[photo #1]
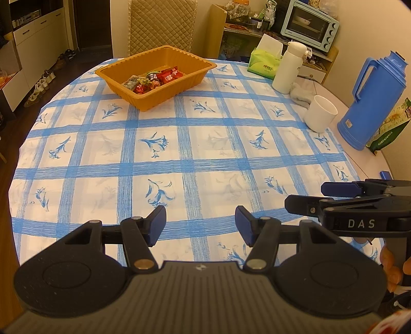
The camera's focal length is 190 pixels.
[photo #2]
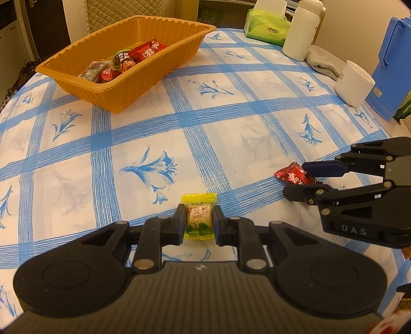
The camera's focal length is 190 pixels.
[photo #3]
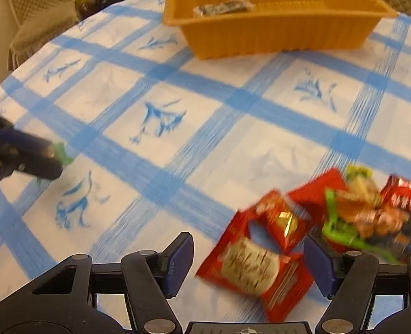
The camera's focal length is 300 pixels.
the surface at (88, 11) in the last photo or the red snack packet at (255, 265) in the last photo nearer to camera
The red snack packet at (255, 265) in the last photo

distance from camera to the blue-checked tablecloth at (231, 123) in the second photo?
9.5 in

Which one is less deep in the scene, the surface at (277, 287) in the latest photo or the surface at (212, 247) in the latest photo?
The surface at (277, 287) in the latest photo

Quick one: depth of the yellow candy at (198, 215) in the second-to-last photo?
5.6 in

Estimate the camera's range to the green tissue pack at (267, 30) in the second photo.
16.3 in

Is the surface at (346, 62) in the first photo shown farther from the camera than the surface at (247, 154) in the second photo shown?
Yes

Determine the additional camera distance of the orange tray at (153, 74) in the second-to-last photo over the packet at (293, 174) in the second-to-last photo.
2.2 in

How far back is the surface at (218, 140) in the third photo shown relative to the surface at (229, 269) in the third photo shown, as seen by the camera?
3.7 in

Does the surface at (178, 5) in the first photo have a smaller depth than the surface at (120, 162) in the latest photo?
No

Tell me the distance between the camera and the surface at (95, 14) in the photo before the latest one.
25.8 in

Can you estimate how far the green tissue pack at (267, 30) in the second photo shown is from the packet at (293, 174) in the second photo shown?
17.6 in

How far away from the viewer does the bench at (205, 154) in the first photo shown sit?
14.7 in

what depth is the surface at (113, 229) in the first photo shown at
3.4 in

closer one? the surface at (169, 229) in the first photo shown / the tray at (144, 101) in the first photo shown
The surface at (169, 229) in the first photo shown

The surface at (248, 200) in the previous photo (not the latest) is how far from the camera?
7.3 in

